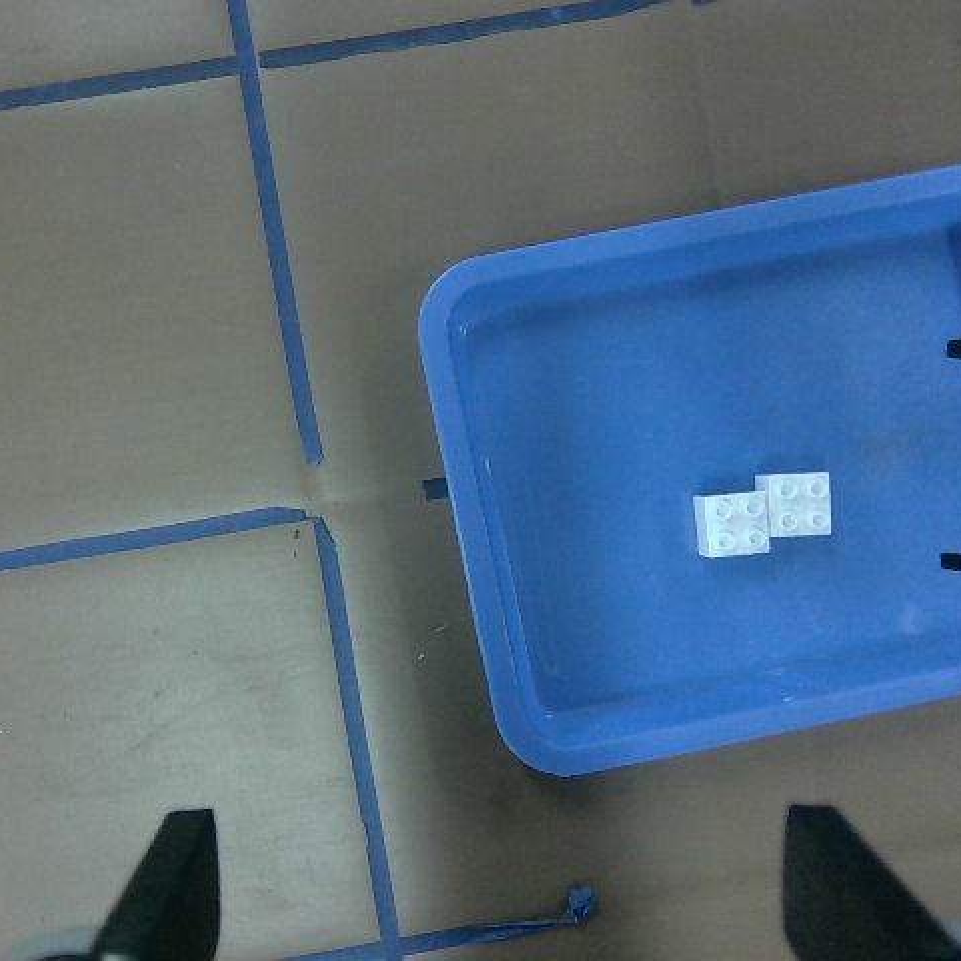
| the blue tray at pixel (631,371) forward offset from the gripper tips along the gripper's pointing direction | 14 in |
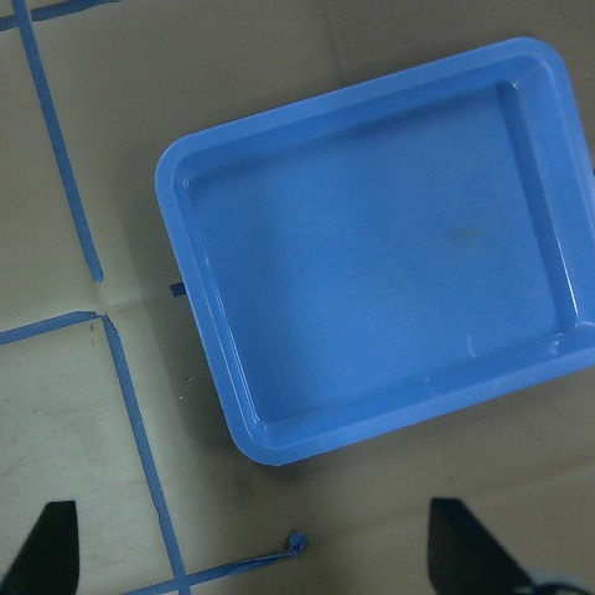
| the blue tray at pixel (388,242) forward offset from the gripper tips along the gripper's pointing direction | 13 in |
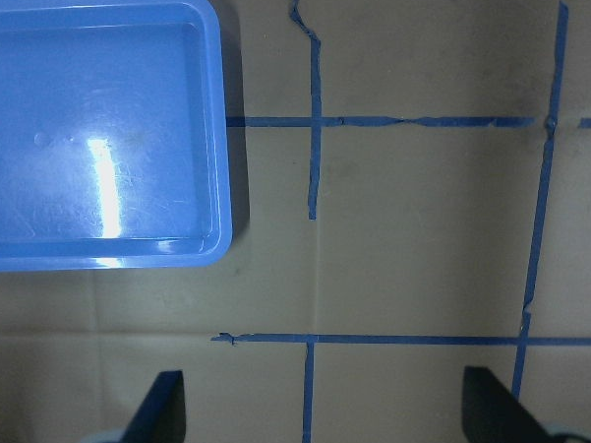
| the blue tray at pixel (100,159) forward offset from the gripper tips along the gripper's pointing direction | 13 in |
